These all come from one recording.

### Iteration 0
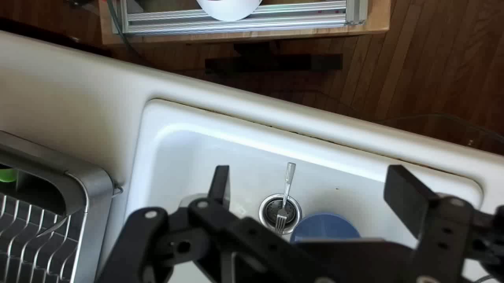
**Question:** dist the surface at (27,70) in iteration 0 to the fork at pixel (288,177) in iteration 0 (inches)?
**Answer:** 24.8 inches


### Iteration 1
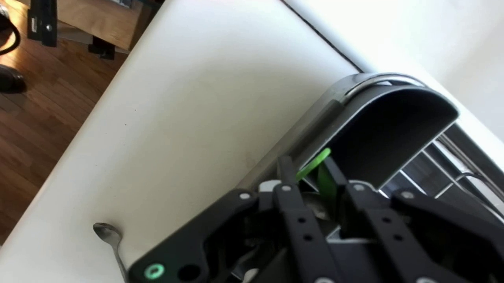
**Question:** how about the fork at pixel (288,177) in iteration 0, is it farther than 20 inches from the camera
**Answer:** yes


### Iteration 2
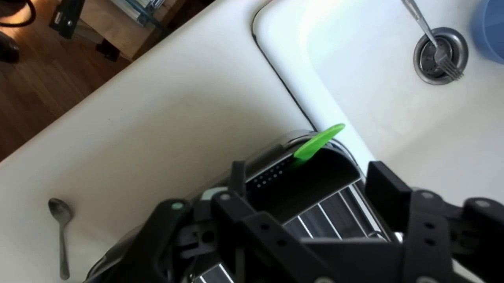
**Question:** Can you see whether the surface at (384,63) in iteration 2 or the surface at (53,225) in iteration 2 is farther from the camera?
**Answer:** the surface at (384,63) in iteration 2

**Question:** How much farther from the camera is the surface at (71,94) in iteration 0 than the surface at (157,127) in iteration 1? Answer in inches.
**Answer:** 9.6 inches

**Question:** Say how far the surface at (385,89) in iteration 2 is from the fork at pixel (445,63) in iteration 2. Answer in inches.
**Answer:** 5.3 inches

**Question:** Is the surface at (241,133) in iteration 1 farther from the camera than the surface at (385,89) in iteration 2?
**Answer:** no

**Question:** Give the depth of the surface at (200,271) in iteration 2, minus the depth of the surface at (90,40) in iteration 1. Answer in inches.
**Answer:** -6.2 inches

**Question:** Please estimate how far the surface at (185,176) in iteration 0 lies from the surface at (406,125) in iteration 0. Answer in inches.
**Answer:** 45.6 inches

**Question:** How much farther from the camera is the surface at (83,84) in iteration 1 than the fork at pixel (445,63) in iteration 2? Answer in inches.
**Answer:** 27.8 inches

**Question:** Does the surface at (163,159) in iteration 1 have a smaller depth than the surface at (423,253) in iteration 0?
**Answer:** no

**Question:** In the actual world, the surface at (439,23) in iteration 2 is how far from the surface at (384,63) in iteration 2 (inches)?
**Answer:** 5.3 inches

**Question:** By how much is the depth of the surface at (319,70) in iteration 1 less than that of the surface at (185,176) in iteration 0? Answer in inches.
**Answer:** 16.3 inches

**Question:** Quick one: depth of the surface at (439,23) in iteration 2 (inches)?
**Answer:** 22.8 inches

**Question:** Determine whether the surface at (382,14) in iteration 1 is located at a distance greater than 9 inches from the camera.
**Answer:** yes

